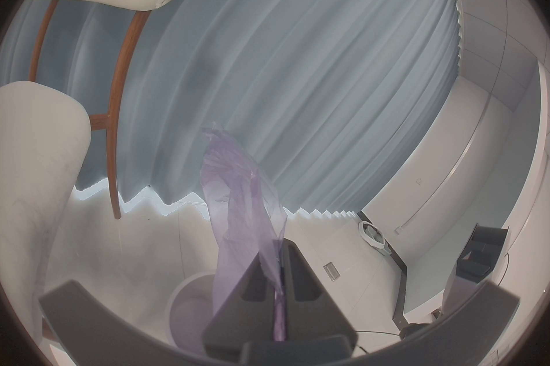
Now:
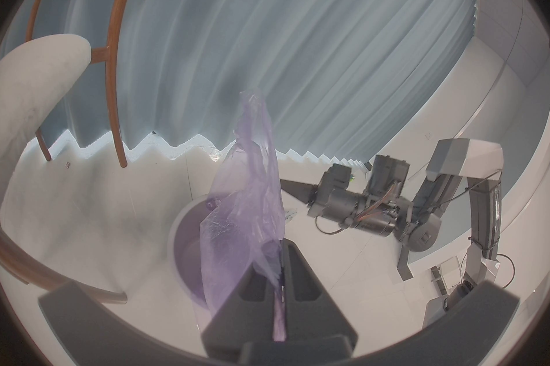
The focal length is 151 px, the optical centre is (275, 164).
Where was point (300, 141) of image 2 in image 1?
[292, 200]
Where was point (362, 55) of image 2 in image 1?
[352, 121]
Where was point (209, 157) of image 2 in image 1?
[202, 215]
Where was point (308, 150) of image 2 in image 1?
[301, 207]
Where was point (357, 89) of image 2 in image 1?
[347, 151]
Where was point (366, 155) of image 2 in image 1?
[358, 205]
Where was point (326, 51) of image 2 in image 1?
[318, 123]
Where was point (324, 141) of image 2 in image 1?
[315, 197]
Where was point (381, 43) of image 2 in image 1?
[371, 107]
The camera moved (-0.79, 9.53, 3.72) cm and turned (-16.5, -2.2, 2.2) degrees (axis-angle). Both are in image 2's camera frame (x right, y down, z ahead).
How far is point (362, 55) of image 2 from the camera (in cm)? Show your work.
In image 1: (352, 121)
Lens distortion: too large to triangulate
Depth ≈ 54.9 cm
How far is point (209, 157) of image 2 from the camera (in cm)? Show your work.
In image 1: (202, 215)
Lens distortion: too large to triangulate
Depth ≈ 69.0 cm
